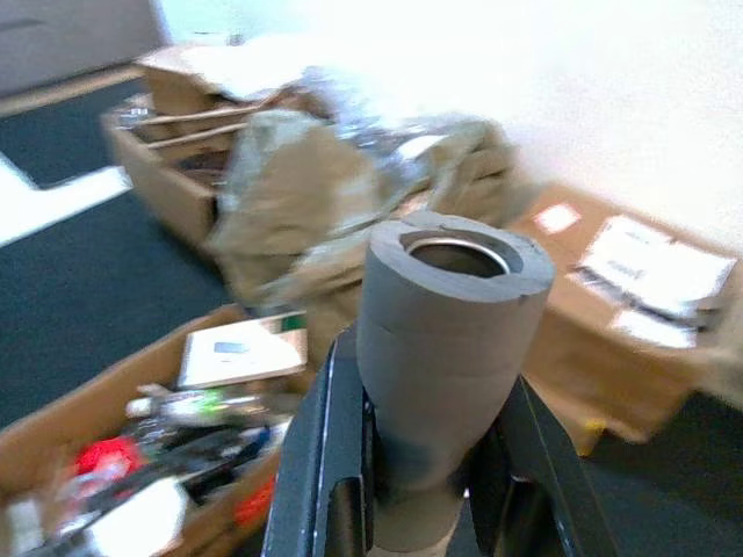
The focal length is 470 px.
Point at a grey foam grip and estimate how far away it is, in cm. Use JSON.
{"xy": [447, 322], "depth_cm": 5.8}
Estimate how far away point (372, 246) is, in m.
0.064
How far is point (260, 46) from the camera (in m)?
1.052
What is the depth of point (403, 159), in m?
0.785
